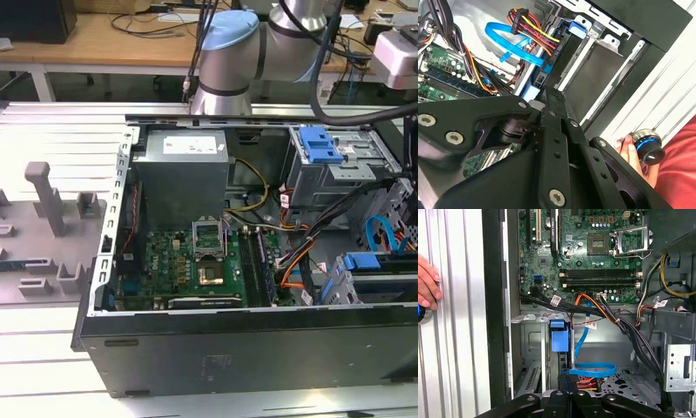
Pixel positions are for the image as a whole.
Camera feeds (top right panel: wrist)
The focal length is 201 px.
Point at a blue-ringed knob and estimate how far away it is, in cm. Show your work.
Position in the image: (648, 147)
Opposite edges: (643, 129), (655, 164)
Size in pixels = √((655 - 643)² + (164 - 129)²) = 37 px
Real size ≈ 7.8 cm
Depth = focal length · real size / size in pixels = 201 · 7.8 / 37 = 42.4 cm
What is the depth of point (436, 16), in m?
0.228
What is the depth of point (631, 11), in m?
0.171
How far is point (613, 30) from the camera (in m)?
0.183
